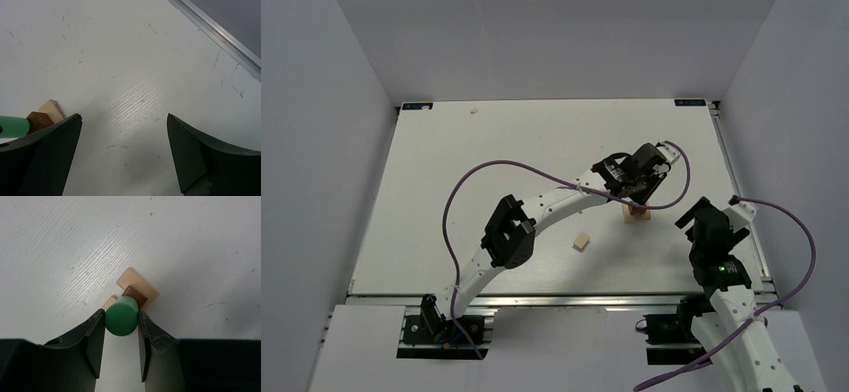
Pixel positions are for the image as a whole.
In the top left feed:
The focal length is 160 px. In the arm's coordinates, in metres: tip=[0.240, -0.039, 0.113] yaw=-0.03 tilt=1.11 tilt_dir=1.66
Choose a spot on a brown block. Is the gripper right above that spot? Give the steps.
Brown block: at (40, 120)
Where the gripper would land: (141, 124)
Error right in the picture ≈ -0.148 m
Error up in the picture ≈ 0.004 m
Picture right, in the arm's axes = (cos(yaw), sin(yaw)) = (cos(-0.03), sin(-0.03)) = (1.000, -0.030)
Picture up, in the arm's axes = (-sin(yaw), cos(yaw)) = (0.030, 1.000)
Move = error right × picture right + error up × picture up = -0.148 × (1.000, -0.030) + 0.004 × (0.030, 1.000) = (-0.148, 0.008) m
New position = tip + move = (0.240, -0.039) + (-0.148, 0.008) = (0.092, -0.031) m
Distance to move = √((-0.148)² + 0.008²) = 0.148 m
Lined up (within 0.02 m)? 0.148 ≥ 0.02, so no
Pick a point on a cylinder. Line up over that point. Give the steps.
Cylinder: at (14, 126)
Where the gripper would land: (141, 124)
Error right in the picture ≈ -0.157 m
Error up in the picture ≈ -0.006 m
Picture right, in the arm's axes = (cos(yaw), sin(yaw)) = (cos(-0.03), sin(-0.03)) = (1.000, -0.030)
Picture up, in the arm's axes = (-sin(yaw), cos(yaw)) = (0.030, 1.000)
Move = error right × picture right + error up × picture up = -0.157 × (1.000, -0.030) + (-0.006) × (0.030, 1.000) = (-0.157, -0.001) m
New position = tip + move = (0.240, -0.039) + (-0.157, -0.001) = (0.083, -0.040) m
Distance to move = √((-0.157)² + (-0.001)²) = 0.157 m
Lined up before the move (within 0.02 m)? 0.157 ≥ 0.02, so no
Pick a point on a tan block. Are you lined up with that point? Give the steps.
Tan block: at (52, 108)
Where the gripper would land: (141, 124)
Error right in the picture ≈ -0.152 m
Error up in the picture ≈ 0.026 m
Picture right, in the arm's axes = (cos(yaw), sin(yaw)) = (cos(-0.03), sin(-0.03)) = (1.000, -0.030)
Picture up, in the arm's axes = (-sin(yaw), cos(yaw)) = (0.030, 1.000)
Move = error right × picture right + error up × picture up = -0.152 × (1.000, -0.030) + 0.026 × (0.030, 1.000) = (-0.151, 0.031) m
New position = tip + move = (0.240, -0.039) + (-0.151, 0.031) = (0.089, -0.008) m
Distance to move = √((-0.151)² + 0.031²) = 0.154 m
Lined up (within 0.02 m)? 0.154 ≥ 0.02, so no
